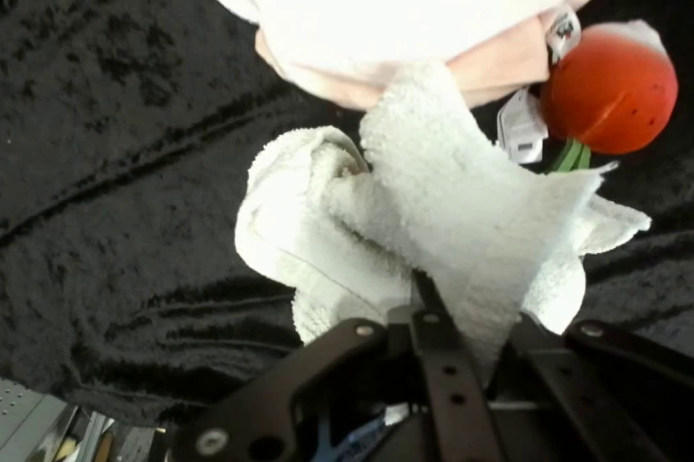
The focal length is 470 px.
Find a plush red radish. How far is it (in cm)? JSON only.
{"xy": [610, 87], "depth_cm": 27.3}
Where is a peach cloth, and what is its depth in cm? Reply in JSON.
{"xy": [333, 43], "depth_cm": 25.0}
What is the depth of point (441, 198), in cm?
16.2
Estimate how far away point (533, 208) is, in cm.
15.0
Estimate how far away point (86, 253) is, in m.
0.37
